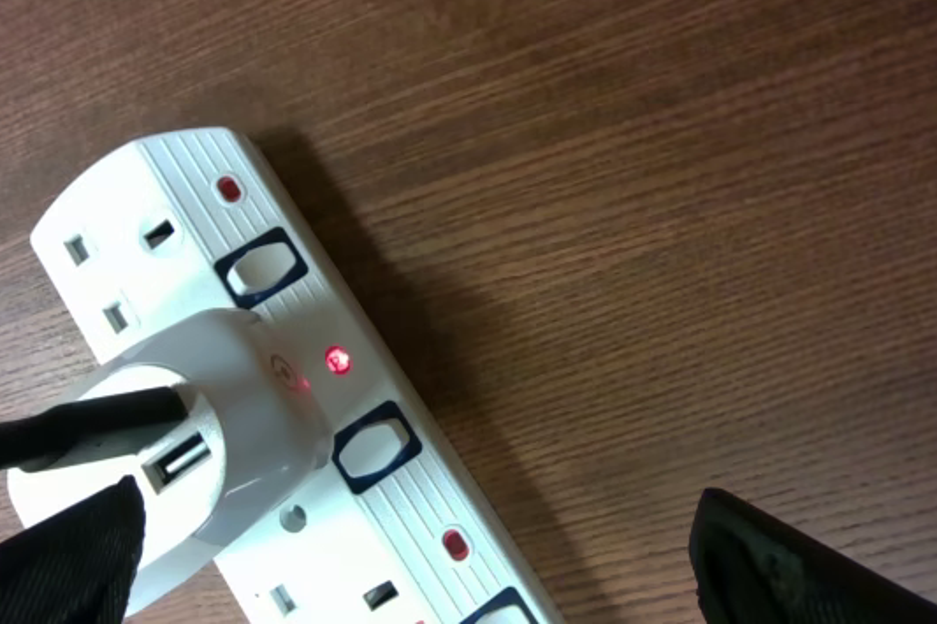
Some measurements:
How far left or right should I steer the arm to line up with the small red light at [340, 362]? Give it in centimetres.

Left by 2.0 centimetres.

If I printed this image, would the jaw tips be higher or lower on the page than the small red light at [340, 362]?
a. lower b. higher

a

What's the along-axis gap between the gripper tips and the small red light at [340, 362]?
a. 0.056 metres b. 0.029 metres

a

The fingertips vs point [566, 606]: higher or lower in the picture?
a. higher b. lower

a

